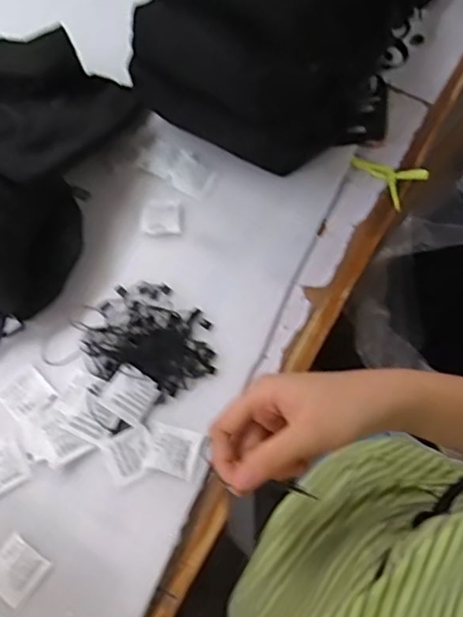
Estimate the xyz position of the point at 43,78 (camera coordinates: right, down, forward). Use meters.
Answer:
(-0.166, -0.204, 0.526)

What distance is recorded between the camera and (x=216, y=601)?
53.3 centimetres

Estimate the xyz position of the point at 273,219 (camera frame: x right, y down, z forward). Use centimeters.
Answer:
(4.2, -8.9, 59.5)

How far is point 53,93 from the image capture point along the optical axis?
535mm

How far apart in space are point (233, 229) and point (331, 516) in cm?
27.8

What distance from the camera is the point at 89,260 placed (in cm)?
55.5

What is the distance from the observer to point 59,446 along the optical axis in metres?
0.493

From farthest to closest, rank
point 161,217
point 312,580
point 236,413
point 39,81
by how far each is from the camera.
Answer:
point 161,217
point 39,81
point 312,580
point 236,413

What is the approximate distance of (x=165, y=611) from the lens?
0.463 metres

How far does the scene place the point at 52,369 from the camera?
20.48 inches

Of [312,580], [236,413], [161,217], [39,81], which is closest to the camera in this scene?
[236,413]

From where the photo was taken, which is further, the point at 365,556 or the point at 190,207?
the point at 190,207

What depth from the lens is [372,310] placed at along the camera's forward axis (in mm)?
727

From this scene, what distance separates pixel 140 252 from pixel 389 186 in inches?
10.31

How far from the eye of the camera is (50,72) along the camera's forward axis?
1.756 ft

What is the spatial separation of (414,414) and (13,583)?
12.68 inches

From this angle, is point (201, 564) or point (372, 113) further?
point (372, 113)

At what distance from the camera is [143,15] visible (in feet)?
1.742

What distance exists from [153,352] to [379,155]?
31.5 centimetres

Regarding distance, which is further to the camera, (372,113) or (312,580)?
(372,113)

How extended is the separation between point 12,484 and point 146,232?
0.250 meters

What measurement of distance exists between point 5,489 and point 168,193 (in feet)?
0.997

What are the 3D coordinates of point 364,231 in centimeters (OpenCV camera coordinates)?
(13.2, -7.6, 59.2)
